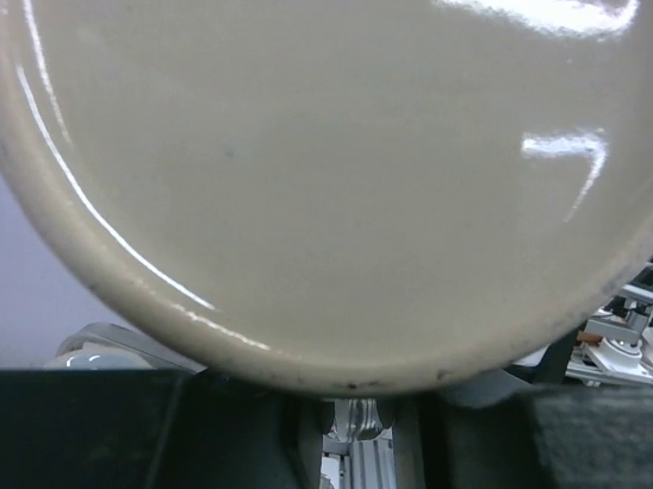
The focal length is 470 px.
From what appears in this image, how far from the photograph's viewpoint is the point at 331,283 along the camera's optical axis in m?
0.04

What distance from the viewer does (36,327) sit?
2.770 ft

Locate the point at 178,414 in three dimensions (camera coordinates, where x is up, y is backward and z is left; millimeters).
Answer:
(-12, -33, 10)

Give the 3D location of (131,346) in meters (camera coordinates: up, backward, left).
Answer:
(-0.076, -0.355, 0.144)

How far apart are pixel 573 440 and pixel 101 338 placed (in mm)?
385

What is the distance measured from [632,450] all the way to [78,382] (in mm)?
37

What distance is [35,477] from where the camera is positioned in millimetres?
31

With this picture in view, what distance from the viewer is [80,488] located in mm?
30

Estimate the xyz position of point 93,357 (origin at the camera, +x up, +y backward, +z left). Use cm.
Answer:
(-7.3, -31.2, 15.1)

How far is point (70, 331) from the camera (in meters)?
0.85

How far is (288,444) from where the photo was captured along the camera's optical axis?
0.04 metres

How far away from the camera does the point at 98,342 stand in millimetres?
360

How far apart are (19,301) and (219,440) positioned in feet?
3.12

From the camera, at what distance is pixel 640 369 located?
1288 mm

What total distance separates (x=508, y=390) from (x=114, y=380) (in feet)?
0.09

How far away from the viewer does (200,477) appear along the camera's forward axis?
0.03m
